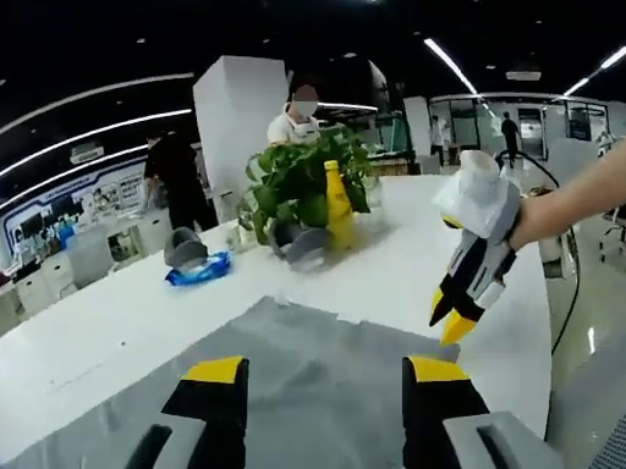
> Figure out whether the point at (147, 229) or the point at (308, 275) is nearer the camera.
point at (308, 275)
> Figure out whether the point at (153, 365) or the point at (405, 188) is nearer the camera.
point at (153, 365)
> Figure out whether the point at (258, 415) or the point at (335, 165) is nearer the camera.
point at (258, 415)
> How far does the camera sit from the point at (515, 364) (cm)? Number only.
19.5
